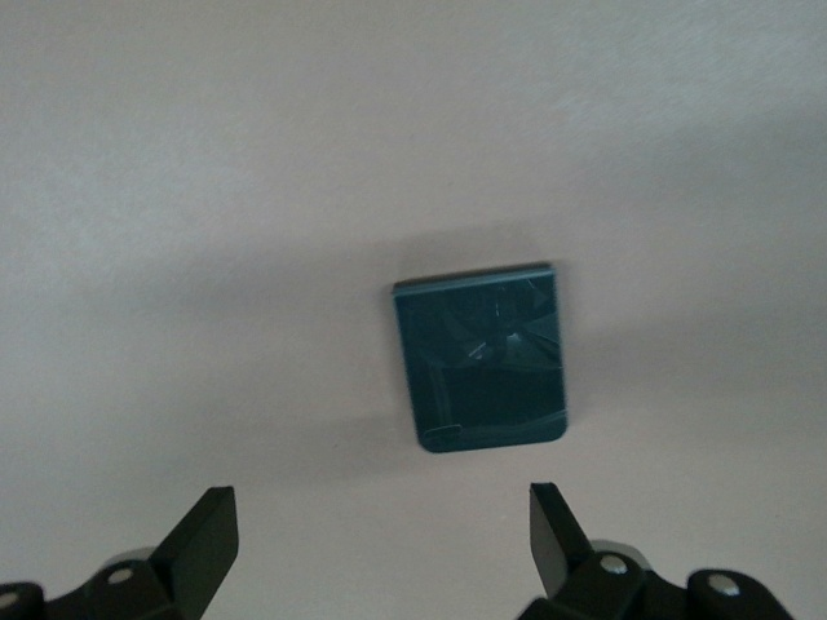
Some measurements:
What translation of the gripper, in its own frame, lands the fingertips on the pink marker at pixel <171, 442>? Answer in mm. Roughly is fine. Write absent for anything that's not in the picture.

absent

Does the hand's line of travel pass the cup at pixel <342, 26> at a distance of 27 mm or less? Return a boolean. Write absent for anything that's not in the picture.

absent

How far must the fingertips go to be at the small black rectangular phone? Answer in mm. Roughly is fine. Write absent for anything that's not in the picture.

81 mm.

